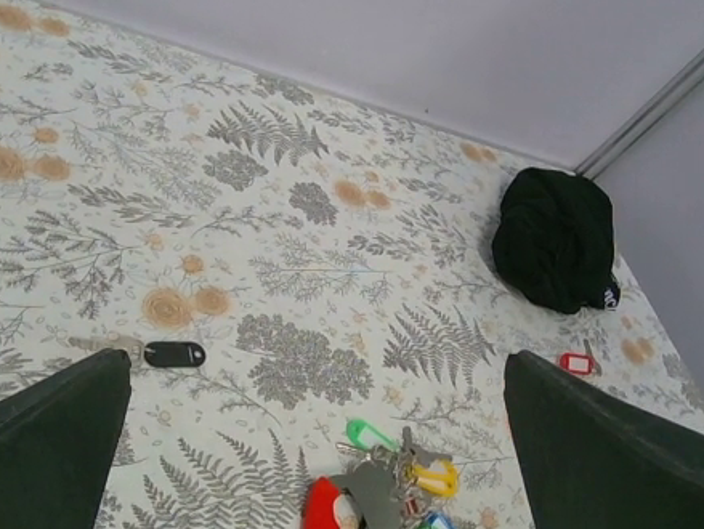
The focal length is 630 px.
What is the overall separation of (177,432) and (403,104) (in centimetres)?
60.8

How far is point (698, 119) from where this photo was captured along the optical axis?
0.96 metres

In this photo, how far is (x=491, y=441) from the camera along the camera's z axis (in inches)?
22.99

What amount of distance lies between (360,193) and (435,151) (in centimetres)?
19.7

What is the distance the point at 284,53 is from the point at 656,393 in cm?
62.9

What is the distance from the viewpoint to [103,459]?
0.13 m

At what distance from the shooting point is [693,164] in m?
0.96

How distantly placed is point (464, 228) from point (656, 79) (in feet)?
1.48

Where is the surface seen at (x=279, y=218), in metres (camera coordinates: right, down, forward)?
(-0.072, -0.045, 0.622)

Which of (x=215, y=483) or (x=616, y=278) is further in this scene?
(x=616, y=278)

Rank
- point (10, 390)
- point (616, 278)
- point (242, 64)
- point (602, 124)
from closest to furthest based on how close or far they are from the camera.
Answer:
point (10, 390), point (242, 64), point (616, 278), point (602, 124)

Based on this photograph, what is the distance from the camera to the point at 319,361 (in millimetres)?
536

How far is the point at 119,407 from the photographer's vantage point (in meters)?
0.14

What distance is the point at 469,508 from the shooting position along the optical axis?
52.2 cm

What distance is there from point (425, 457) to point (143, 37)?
0.54 metres

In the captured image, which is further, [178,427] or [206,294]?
[206,294]

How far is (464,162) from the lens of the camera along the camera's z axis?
0.89 meters

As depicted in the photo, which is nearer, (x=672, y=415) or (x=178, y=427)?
(x=178, y=427)

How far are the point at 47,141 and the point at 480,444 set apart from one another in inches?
18.53

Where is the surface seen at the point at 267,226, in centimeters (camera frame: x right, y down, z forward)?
(-8.3, -3.6, 60.6)

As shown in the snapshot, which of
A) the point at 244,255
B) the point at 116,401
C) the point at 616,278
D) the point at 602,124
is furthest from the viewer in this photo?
the point at 602,124

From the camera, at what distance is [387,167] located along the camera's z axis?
2.558 ft

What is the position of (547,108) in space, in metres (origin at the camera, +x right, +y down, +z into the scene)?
(0.299, -0.240, 0.974)
